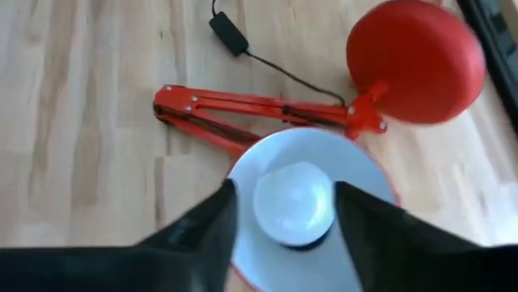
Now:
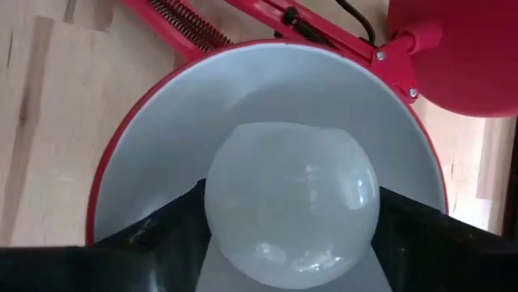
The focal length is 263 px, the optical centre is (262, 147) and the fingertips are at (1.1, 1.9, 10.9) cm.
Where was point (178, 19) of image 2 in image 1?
[226, 133]
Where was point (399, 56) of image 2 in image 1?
[364, 106]
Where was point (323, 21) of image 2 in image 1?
[308, 103]
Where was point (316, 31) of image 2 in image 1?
[305, 112]
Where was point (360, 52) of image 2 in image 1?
[337, 113]
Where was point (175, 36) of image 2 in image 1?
[226, 143]
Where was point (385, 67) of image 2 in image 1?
[357, 116]
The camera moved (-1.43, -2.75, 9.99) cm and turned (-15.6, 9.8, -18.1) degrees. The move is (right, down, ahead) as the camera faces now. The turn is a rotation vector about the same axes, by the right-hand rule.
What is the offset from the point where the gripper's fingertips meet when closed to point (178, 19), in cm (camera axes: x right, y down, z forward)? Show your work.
Match in image 1: (226, 133)
Lens distortion: small, but the shift is too small to rely on once the turn is undone
Depth ≈ 15.9 cm
Right of the camera = (x - centre x) · depth / focal length = (178 - 262) · 15.9 / 263 = -5.1 cm
Down from the camera = (y - centre y) · depth / focal length = (19 - 147) · 15.9 / 263 = -7.7 cm
From the fingertips = (right, down, depth) - fingertips = (-5.1, -7.7, 15.9) - (1.1, 1.9, 10.9) = (-6.2, -9.6, 5.0) cm
Between the fingers? no
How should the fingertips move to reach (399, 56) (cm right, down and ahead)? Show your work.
Match in image 1: (364, 106)
Lens distortion: small
Corrected for the turn = (364, 106) rotated by (15.6, -9.8, 18.1) degrees = (339, 62)
Disparity in x = 339 - 399 = -60 px
Pixels from centre = 339 - 262 = 77 px
Depth = (focal length · move right - pixels from centre · move ahead) / disparity = (263 · (-1.43) - 77 · 9.99) / (-60) = (-376.09 - 769.23) / (-60) = -1145.32 / (-60) = 19.1 cm
Right of the camera = (x - centre x) · depth / focal length = (399 - 262) · 19.1 / 263 = 9.9 cm
Down from the camera = (y - centre y) · depth / focal length = (56 - 147) · 19.1 / 263 = -6.6 cm
From the fingertips = (right, down, depth) - fingertips = (9.9, -6.6, 19.1) - (1.1, 1.9, 10.9) = (8.8, -8.5, 8.2) cm
Between the fingers? no
